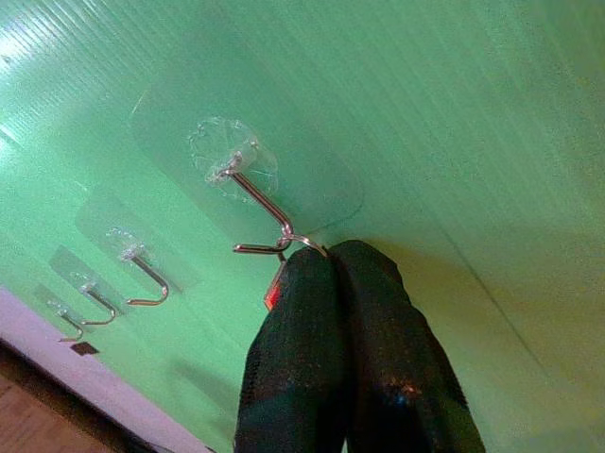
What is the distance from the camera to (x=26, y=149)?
0.14 m

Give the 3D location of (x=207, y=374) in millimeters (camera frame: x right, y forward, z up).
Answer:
(-57, 228, -90)

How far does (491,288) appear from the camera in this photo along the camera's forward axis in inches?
3.48

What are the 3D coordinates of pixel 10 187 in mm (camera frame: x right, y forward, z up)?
(-133, 175, 17)

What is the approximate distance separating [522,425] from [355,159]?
103 millimetres

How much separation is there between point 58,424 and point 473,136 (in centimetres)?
84.3

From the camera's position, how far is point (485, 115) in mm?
63

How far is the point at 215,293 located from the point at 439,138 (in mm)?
108

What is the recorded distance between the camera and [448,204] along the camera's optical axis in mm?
78

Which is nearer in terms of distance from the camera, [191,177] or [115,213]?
[191,177]

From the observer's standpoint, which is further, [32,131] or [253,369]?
[32,131]

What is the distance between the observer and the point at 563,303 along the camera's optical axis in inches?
3.24

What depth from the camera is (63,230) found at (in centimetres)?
18.0

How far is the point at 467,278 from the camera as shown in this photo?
0.09 metres

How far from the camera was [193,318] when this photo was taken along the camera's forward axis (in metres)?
0.18

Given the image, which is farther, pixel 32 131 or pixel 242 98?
pixel 32 131

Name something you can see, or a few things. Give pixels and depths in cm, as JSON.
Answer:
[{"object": "end hook", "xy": [264, 202], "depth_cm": 10.0}]

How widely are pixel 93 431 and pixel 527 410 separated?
80.7 centimetres
